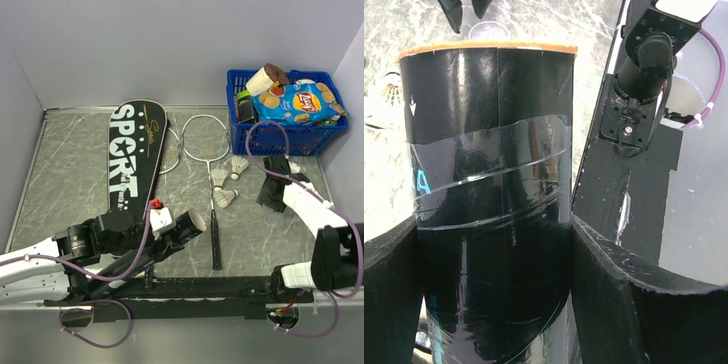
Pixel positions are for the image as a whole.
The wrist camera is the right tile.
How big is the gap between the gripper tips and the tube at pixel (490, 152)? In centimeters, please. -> Distance is 6 centimeters.
